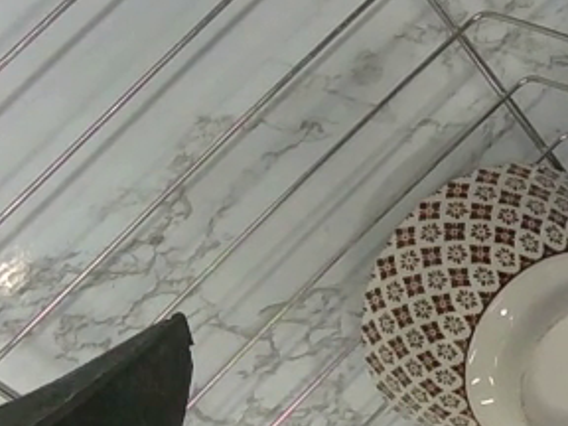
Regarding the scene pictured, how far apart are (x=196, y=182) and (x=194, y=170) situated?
11mm

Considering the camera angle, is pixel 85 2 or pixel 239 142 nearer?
pixel 85 2

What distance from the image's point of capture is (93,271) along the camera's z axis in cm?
28.6

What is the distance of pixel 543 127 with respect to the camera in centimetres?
31.3

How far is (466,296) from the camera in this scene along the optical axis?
24.4cm

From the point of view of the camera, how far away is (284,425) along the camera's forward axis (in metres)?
0.319

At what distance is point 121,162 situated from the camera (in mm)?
278

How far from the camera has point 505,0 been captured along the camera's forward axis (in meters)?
0.297

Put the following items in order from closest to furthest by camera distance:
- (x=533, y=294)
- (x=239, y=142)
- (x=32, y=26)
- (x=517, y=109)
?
1. (x=533, y=294)
2. (x=32, y=26)
3. (x=239, y=142)
4. (x=517, y=109)

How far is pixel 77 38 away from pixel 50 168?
0.043 m

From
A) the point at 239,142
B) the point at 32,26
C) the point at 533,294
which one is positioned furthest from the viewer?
the point at 239,142

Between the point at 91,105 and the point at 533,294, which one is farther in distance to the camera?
the point at 91,105

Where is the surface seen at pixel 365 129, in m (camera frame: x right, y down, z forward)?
(0.032, -0.032, 0.296)

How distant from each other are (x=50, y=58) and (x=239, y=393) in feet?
0.464

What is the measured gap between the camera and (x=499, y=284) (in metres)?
0.240

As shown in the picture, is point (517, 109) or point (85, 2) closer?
point (85, 2)

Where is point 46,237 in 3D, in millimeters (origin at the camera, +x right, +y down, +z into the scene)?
(-79, 9, 279)

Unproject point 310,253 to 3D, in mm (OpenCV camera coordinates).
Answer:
(11, 16, 303)

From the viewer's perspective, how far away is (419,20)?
0.953ft

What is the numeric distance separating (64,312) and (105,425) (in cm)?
17.9

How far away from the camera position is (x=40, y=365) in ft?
0.949

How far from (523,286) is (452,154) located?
8.4 cm
